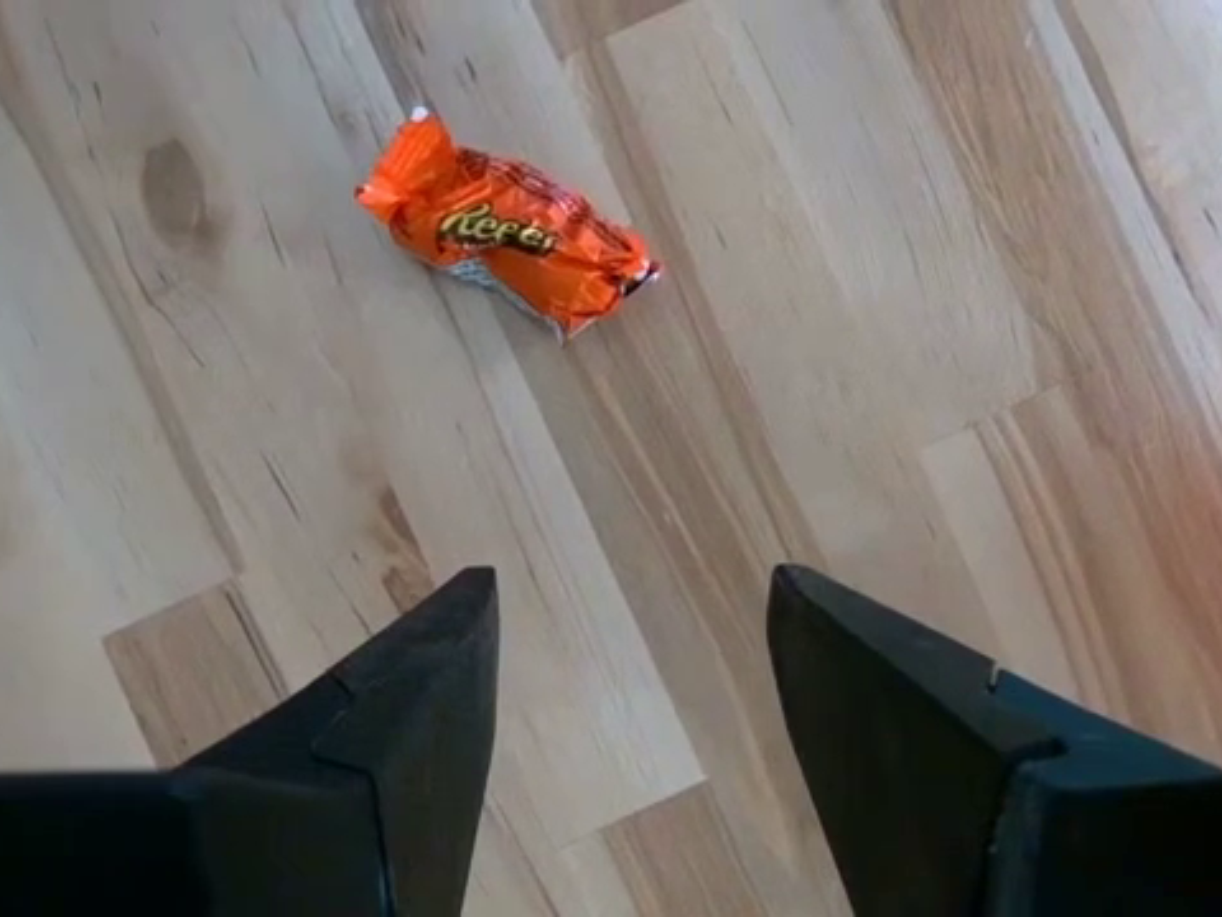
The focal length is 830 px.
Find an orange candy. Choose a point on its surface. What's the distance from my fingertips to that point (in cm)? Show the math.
Where the fingertips would meet: pixel (649, 599), depth ≈ 10.9 cm
Orange candy: pixel (469, 207), depth ≈ 20.5 cm
Ahead = object depth - fingertip depth = 20.5 - 10.9 = 9.6 cm
Right of the fingertips ≈ -3.5 cm
Down from the fingertips ≈ -8.1 cm
Total distance = √(ahead² + right² + down²) = √(9.6² + (-3.5)² + (-8.1)²) = 13.0 cm
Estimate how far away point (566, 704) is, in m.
0.22
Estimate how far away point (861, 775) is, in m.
0.08
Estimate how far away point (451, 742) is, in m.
0.08
